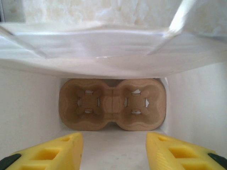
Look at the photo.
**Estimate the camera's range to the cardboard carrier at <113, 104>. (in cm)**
I'd estimate 28.6 centimeters.

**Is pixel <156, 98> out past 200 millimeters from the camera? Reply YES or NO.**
YES.

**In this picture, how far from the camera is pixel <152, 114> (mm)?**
300 millimeters or so.

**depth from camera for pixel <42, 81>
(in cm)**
Pixel <42, 81> sits about 21.5 centimeters away.

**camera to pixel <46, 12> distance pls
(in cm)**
It's roughly 32.7 centimeters from the lens.

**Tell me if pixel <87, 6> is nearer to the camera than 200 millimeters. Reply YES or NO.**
NO.

